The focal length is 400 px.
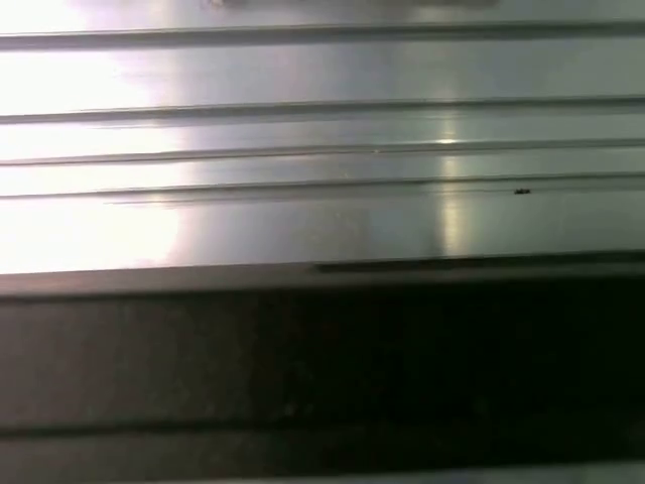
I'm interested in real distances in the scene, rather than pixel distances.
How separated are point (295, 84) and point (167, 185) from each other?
83 millimetres

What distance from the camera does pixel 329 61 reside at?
20.1 centimetres

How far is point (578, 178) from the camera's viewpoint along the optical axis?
0.211 metres

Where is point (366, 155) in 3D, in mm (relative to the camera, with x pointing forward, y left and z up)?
(207, -24, 47)

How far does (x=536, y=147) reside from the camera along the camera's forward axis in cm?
20.8

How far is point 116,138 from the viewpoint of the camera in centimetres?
20.1

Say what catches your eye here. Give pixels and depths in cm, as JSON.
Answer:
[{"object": "slatted metal table", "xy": [323, 130], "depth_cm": 20.5}]

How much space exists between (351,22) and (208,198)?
115 mm

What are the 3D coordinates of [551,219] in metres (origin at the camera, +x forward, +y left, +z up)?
(0.212, -0.123, 0.014)

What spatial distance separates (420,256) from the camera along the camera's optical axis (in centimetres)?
21.1

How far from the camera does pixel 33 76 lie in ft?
0.646

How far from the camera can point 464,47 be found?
0.665 feet

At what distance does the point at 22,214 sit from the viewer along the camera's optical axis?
20.3 centimetres

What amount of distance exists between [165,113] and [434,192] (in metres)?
0.144

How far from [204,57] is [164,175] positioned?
2.45 inches
